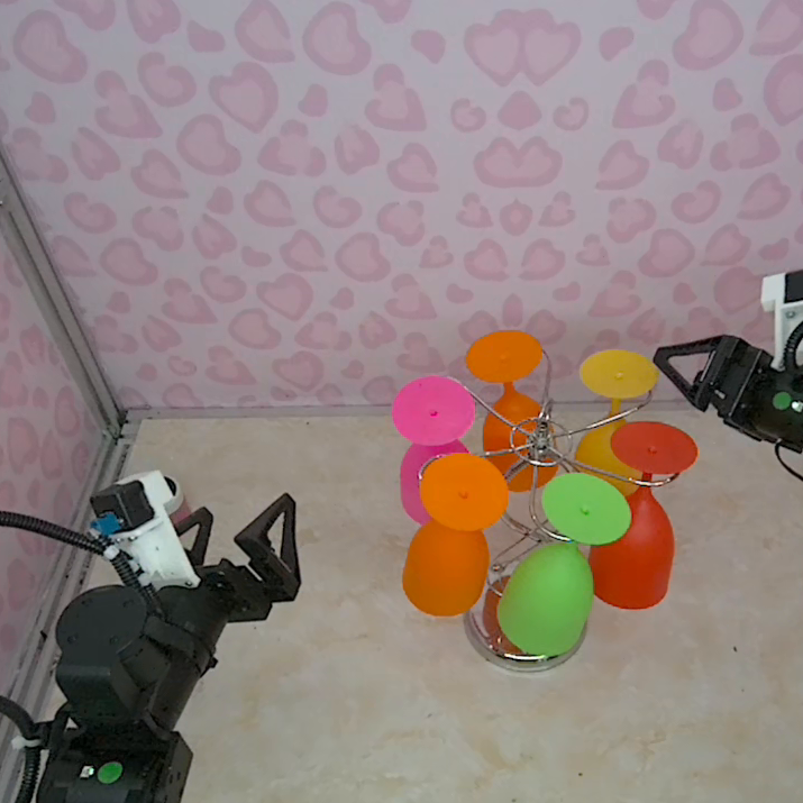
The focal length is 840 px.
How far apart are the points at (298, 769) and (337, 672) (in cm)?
12.4
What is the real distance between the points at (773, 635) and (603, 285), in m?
0.491
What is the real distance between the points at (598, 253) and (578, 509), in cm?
49.7
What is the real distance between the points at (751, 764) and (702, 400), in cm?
43.2
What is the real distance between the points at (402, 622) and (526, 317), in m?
0.446
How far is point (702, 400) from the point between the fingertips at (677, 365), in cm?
9.5
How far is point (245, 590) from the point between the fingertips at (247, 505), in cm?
10.4
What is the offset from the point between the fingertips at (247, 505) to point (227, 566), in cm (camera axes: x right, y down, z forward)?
1.1, 4.2, -9.8
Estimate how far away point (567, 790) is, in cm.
88.0
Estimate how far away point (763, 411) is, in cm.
70.8
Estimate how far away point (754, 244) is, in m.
1.067
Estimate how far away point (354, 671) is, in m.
0.976
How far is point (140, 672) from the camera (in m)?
0.546
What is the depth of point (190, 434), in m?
1.225
